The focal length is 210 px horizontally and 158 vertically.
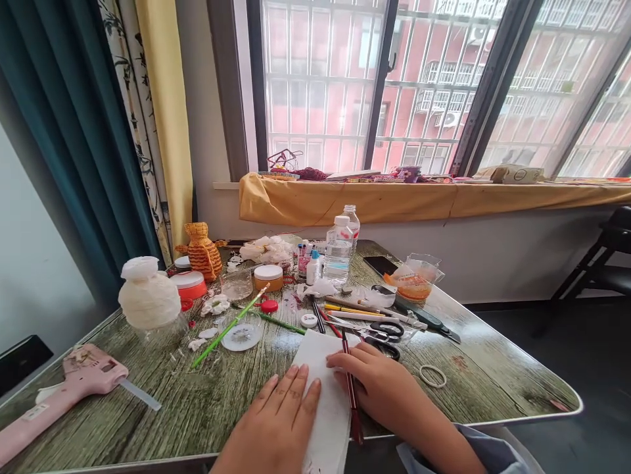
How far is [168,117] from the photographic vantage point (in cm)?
45.9

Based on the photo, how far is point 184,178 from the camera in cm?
57.5

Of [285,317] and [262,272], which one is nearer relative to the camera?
[285,317]

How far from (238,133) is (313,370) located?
0.770 metres

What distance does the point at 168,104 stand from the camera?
448mm

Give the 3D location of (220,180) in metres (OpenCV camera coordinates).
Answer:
(-0.317, -0.251, 0.680)

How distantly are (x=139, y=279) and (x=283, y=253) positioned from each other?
0.308m

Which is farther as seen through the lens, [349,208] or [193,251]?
[349,208]

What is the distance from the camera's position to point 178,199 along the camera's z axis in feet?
1.812

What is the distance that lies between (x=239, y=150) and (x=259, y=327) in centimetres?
65.2

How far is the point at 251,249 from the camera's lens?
0.534m

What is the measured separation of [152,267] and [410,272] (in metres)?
0.452

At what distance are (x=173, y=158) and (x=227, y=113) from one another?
25.6 cm

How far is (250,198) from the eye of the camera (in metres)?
0.610

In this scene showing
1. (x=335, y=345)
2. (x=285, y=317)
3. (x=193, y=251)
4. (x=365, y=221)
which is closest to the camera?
(x=335, y=345)

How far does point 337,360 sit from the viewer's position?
0.861 ft

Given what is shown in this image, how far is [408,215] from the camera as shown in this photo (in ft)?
2.657

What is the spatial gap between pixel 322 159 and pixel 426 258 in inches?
46.14

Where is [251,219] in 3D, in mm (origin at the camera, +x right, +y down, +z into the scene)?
(-205, -74, 654)

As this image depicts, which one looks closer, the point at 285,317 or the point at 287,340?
the point at 287,340

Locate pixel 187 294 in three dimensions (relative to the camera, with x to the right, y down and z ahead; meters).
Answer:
(-0.265, 0.158, 0.424)

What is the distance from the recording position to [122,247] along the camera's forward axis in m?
0.544

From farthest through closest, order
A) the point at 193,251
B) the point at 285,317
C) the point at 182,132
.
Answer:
the point at 182,132 > the point at 193,251 > the point at 285,317
